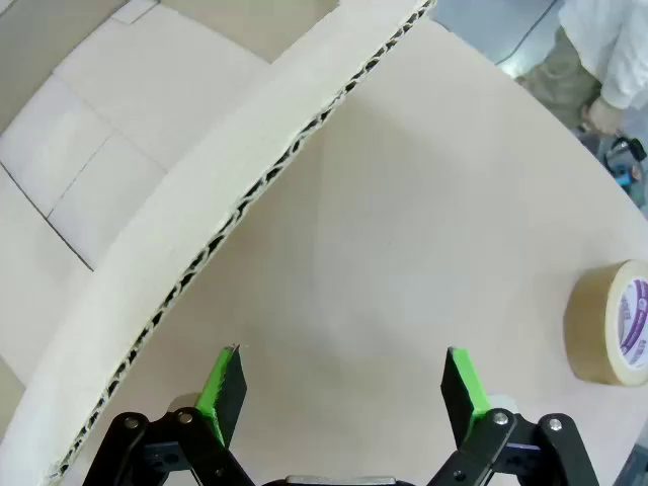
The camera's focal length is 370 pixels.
1. depth from camera for the brown tape roll at x=612, y=324
A rough figure will do.
22 cm
2. Next, the distance between the spot at x=453, y=25 and the brown tape roll at x=612, y=324. A rough figure will do.
167 cm
3. Tell which is farther away: the spot at x=71, y=272 or the spot at x=453, y=25.
the spot at x=453, y=25
4. Estimate how far from the lens the spot at x=549, y=22 is. A rough figure will do.
154 cm
5. The spot at x=484, y=284 — depth? A rough figure will do.
27 cm
6. Say whether the spot at x=617, y=285 is located less than 40 cm from the camera that shot this.
yes
7. Judge whether the spot at x=375, y=359 lies more than 15 cm away from the camera.
yes
8. Please tell me the depth of the spot at x=30, y=126 as seen from the camera. A rough figure will do.
24 cm
